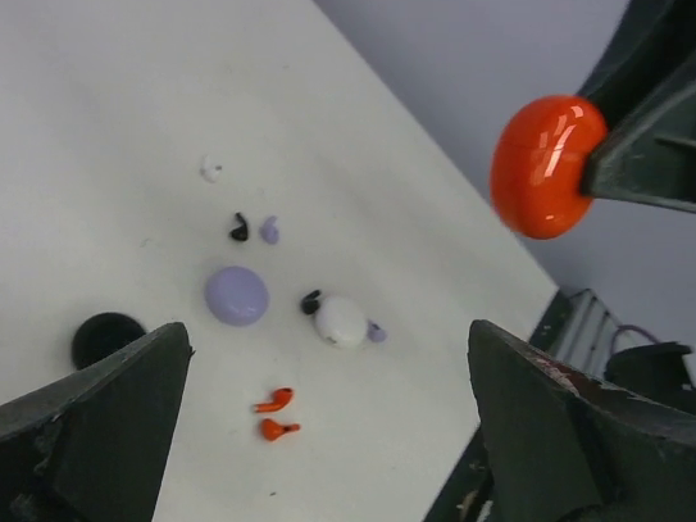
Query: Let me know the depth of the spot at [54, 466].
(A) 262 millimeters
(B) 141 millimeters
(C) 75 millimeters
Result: C
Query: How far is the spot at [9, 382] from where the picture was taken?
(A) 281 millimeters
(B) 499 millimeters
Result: A
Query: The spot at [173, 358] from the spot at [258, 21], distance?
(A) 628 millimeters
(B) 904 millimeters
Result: A
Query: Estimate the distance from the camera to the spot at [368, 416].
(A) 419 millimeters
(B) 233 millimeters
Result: A
